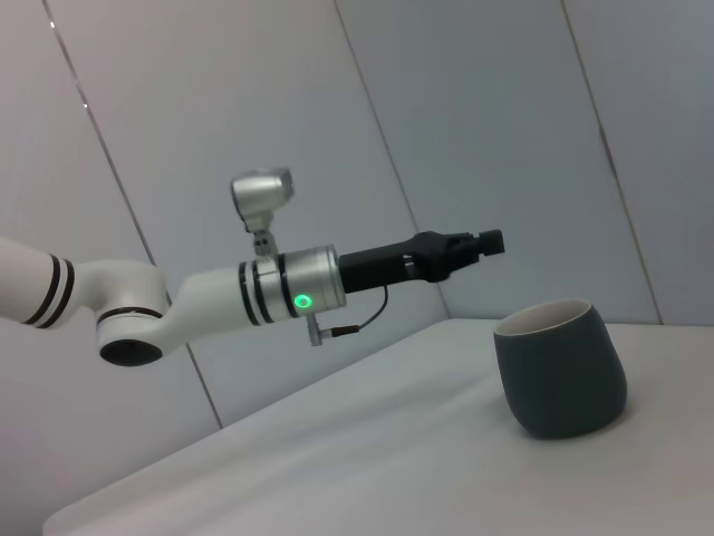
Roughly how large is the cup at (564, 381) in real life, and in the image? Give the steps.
Physical size ~ 11.5 cm
Edges: (545, 304), (577, 434)
Size in pixels = sqrt((577 - 545)**2 + (434 - 304)**2) = 134 px
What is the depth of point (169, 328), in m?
0.593
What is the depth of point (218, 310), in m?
0.588
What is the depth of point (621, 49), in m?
0.607
